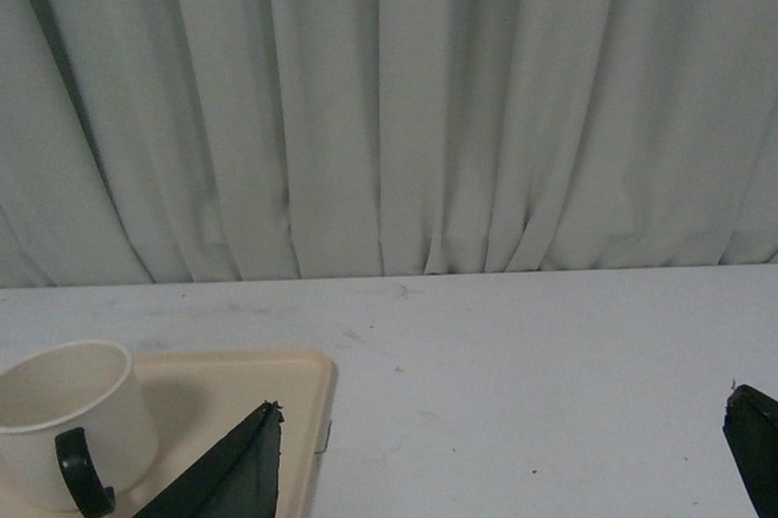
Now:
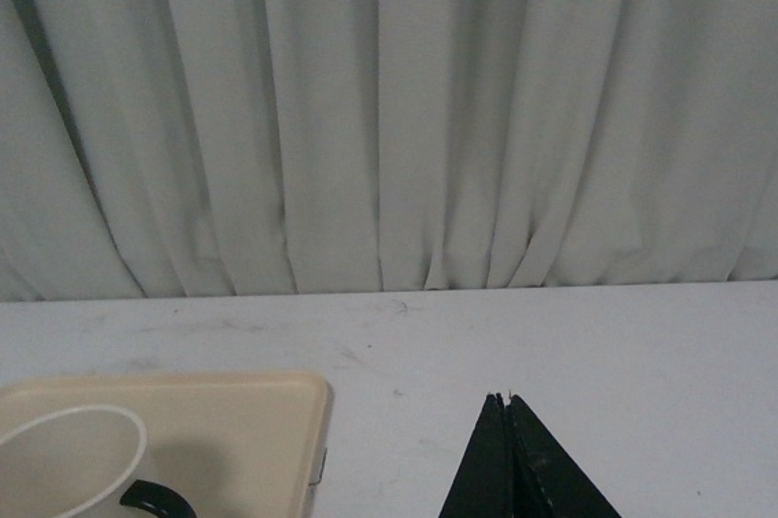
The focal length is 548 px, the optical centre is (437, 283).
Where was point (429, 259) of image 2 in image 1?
[429, 244]
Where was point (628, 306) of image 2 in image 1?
[621, 289]
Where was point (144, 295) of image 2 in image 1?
[153, 280]
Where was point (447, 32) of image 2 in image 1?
[445, 22]
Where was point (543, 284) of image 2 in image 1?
[539, 268]
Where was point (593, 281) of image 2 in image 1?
[589, 265]
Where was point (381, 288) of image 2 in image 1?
[382, 272]
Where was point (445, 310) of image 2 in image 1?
[445, 293]
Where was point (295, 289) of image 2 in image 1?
[298, 274]
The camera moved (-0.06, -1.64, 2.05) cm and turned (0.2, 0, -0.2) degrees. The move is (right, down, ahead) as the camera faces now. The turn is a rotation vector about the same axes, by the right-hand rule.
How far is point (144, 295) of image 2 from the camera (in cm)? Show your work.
Same point in image 1: (153, 280)
Lens distortion: small
With the camera's turn undone = (153, 280) rotated by (-0.2, 0, 0.2) degrees = (153, 281)
Disparity in y = 281 - 295 = -14 px
Pixels from centre = 281 - 283 = -2 px
Depth = (focal length × move down - pixels from centre × move ahead) / disparity = (548 × (-1.64) - (-2) × 2.05) / (-14) = (-898.72 - (-4.1)) / (-14) = -894.62 / (-14) = 63.9 cm
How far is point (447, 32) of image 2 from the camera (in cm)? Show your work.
Same point in image 1: (445, 22)
Lens distortion: small
With the camera's turn undone = (445, 22) rotated by (-0.2, 0, 0.2) degrees = (446, 24)
Disparity in y = 24 - 32 = -8 px, too small to triangulate
Depth by eye ≈ 45.5 cm
